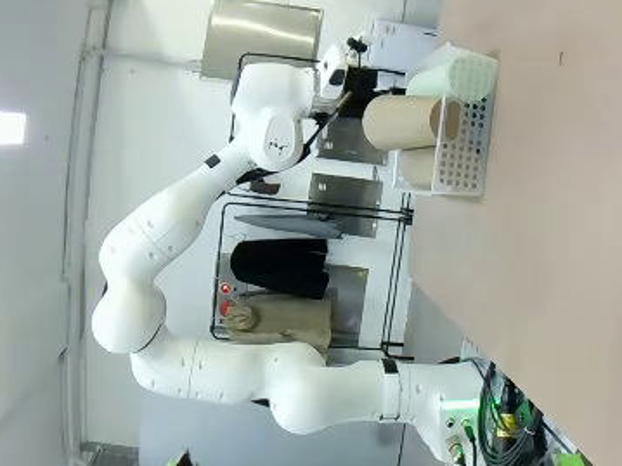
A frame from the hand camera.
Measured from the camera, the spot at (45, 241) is 11 ft away.
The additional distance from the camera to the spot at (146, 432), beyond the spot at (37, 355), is 2 ft.
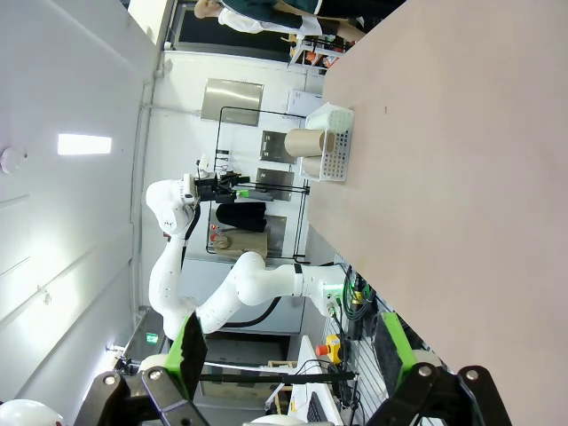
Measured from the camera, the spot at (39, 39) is 4 ft away.
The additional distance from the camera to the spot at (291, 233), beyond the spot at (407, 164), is 13 ft.
